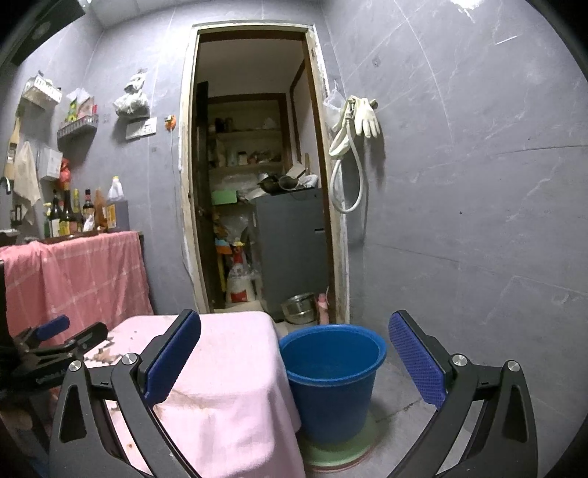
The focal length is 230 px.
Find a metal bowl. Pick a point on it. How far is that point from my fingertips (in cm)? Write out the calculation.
Where the fingertips would meet: pixel (293, 307), depth ≈ 12.9 cm
Metal bowl: pixel (300, 302), depth ≈ 128.0 cm
Ahead = object depth − fingertip depth = 128.0 − 12.9 = 115.1 cm
Right of the fingertips ≈ 4.8 cm
Down from the fingertips ≈ 29.6 cm
Distance = √(ahead² + right² + down²) = √(115.1² + 4.8² + 29.6²) = 118.9 cm
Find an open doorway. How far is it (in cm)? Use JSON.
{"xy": [257, 206], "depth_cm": 137.1}
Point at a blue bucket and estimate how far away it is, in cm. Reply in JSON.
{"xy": [333, 371], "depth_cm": 60.9}
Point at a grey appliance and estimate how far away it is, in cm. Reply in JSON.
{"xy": [294, 243], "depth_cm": 146.3}
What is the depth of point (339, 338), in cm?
60.0
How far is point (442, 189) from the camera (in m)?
0.575
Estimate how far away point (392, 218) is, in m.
0.864
